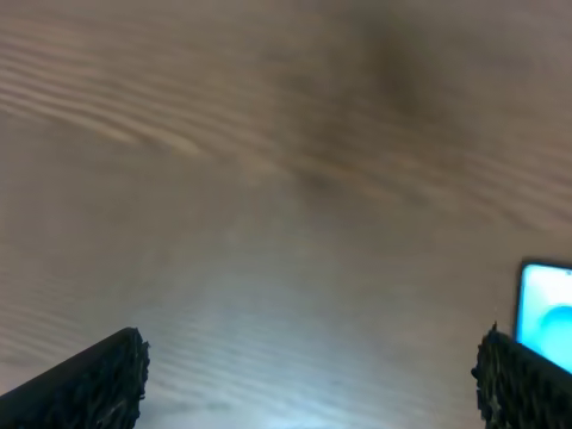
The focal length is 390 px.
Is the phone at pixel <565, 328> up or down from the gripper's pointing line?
down
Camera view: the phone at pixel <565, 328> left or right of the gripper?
right
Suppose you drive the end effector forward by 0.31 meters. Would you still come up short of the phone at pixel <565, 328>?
nope
